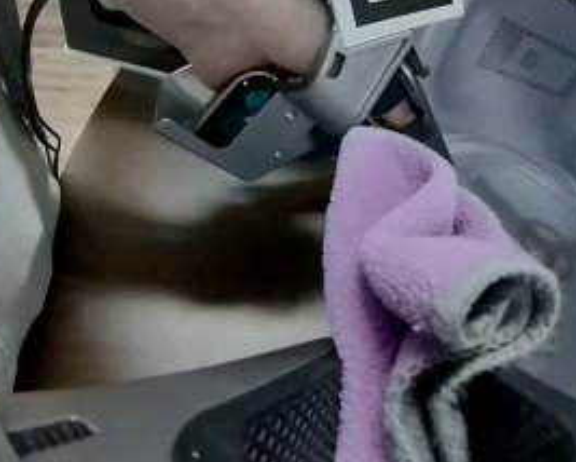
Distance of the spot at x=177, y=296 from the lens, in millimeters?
Approx. 229 millimeters.
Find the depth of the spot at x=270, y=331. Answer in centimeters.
Approx. 21.7 centimeters.
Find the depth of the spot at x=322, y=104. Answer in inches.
Approx. 5.3 inches.
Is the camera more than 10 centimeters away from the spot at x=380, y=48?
Yes.
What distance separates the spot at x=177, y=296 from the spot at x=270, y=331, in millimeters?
Approx. 65 millimeters.
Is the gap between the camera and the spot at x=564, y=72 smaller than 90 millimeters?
No.
